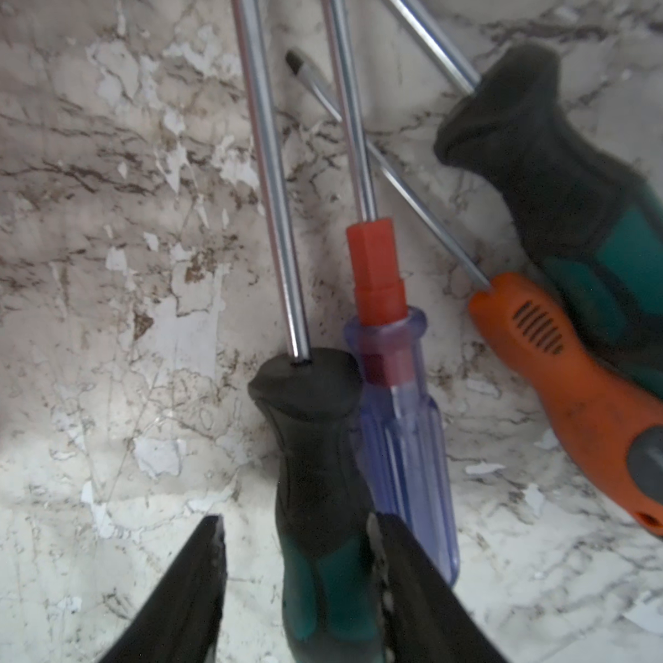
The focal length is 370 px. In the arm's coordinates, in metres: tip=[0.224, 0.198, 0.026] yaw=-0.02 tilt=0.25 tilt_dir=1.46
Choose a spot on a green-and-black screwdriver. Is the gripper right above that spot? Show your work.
Green-and-black screwdriver: at (308, 436)
Where the gripper would land: (291, 541)
Gap right in the image ≈ 0.003 m
Gap up in the image ≈ 0.029 m
Image right, in the arm's axes = (cos(yaw), sin(yaw)) = (cos(-0.02), sin(-0.02)) = (1.000, -0.020)
Image up, in the arm's axes = (-sin(yaw), cos(yaw)) = (0.020, 1.000)
Move = gap right × image right + gap up × image up = 0.003 × (1.000, -0.020) + 0.029 × (0.020, 1.000) = (0.004, 0.029) m
Target = tip + move = (0.224, 0.198) + (0.004, 0.029) = (0.228, 0.227) m
Distance to move = √(0.004² + 0.029²) = 0.029 m
Lined up (within 0.02 m)? 0.029 ≥ 0.02, so no
